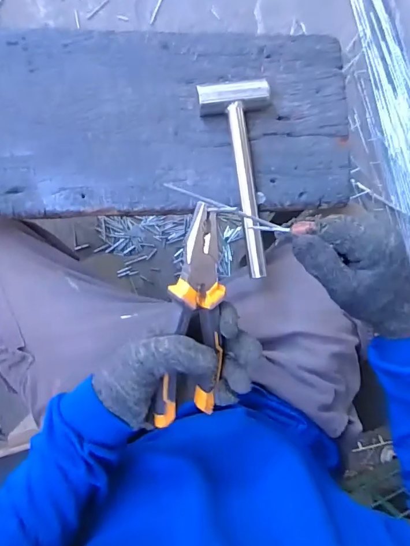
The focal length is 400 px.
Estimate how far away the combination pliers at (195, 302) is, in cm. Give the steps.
Opposite edges: (200, 201), (173, 421)
True size across the view ≈ 19.3 cm
Size in the image = √((200 − 173)² + (421 − 201)²) = 222 px
Depth = focal length × true size / size in the image = 400 × 19.3 / 222 = 34.8 cm
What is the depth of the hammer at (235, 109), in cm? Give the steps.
Opposite edges: (232, 83), (253, 277)
True size across the view ≈ 26.4 cm
Size in the image = √((253 − 232)² + (277 − 83)²) = 195 px
Depth = focal length × true size / size in the image = 400 × 26.4 / 195 = 54.2 cm
